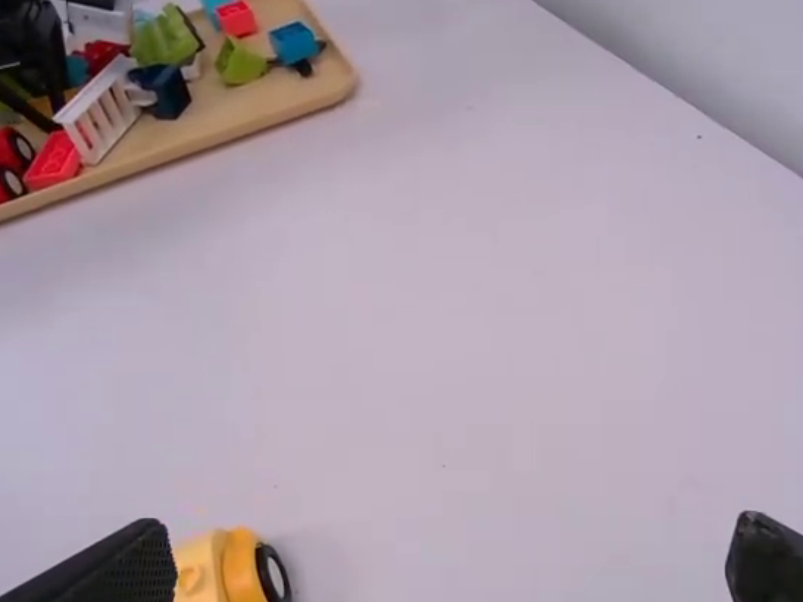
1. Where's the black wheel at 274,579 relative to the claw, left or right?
left
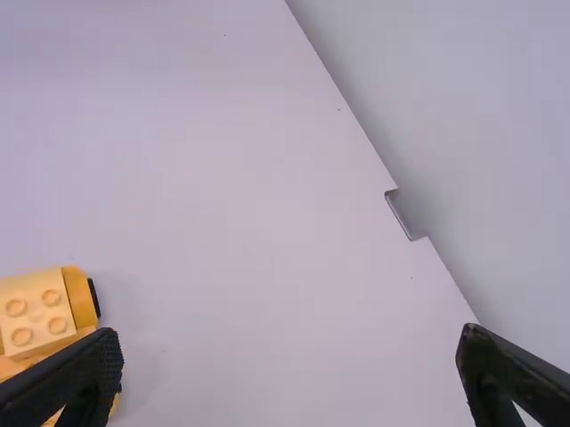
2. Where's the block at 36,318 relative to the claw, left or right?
left
